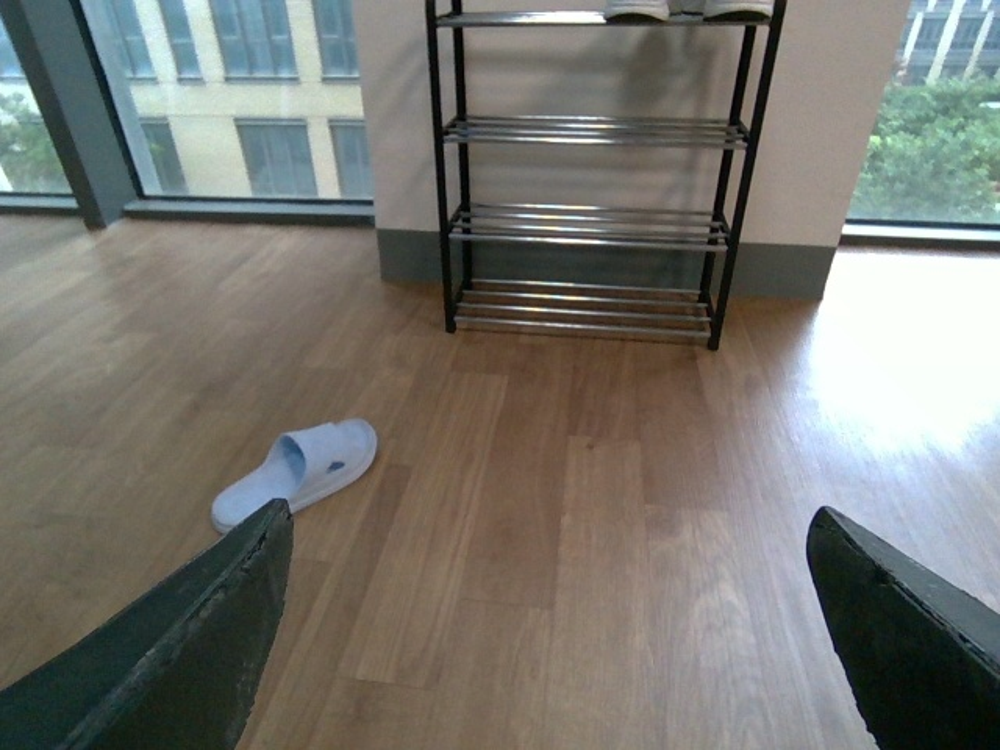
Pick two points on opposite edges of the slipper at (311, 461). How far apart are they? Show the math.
Real span ≈ 23.8 cm
Edge pixels: (212, 511), (374, 430)
Span in the image = √((374 − 212)² + (511 − 430)²) = 181 px
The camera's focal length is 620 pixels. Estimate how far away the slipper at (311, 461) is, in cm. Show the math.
Distance = focal length × real span ÷ span in the image = 620 × 23.8 ÷ 181 = 81.5 cm
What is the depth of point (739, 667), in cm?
62.0
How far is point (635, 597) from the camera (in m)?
0.693
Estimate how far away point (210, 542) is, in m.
0.765
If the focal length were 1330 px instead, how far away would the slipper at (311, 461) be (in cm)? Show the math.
Distance = focal length × real span ÷ span in the image = 1330 × 23.8 ÷ 181 = 174.9 cm
